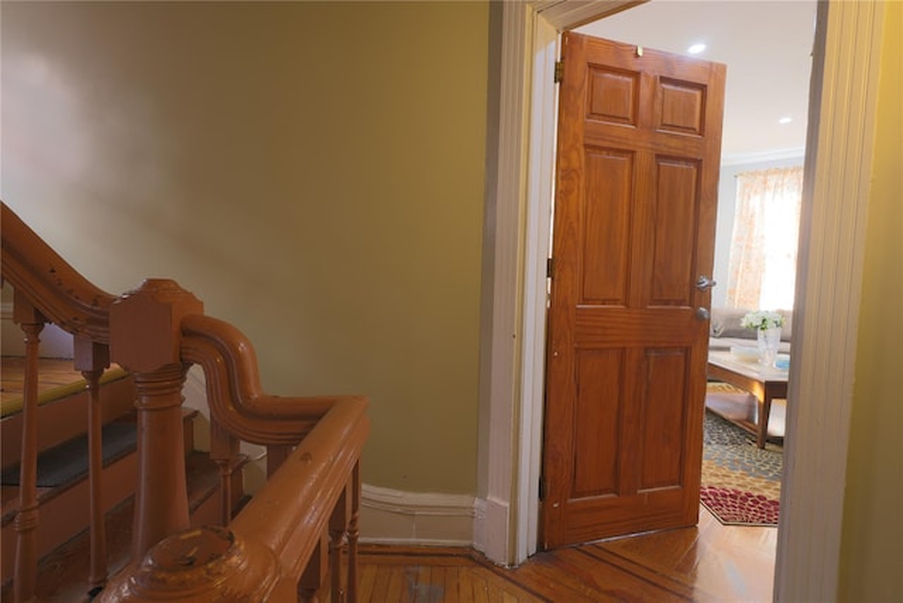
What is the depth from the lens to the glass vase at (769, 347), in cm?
348.8
